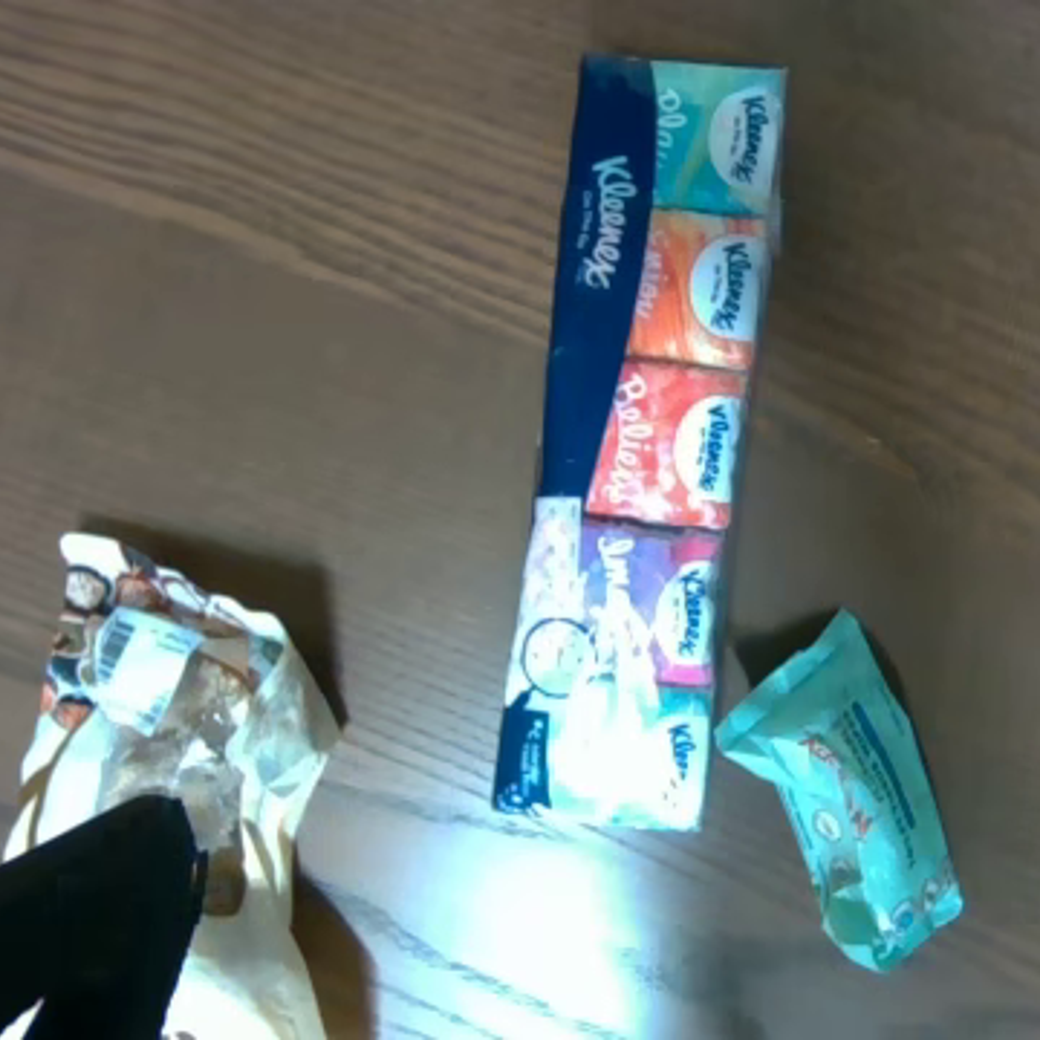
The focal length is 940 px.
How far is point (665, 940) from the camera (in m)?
0.382
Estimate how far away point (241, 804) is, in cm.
35.8
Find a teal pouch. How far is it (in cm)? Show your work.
Location: (819, 732)
Endpoints: (794, 832), (919, 759)
Apparent span = √((919 − 794)² + (832 − 759)²) = 145 px
Real span ≈ 5.6 cm
Depth = focal length × real span / apparent span = 940 × 5.6 / 145 = 36.3 cm
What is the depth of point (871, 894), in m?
0.336
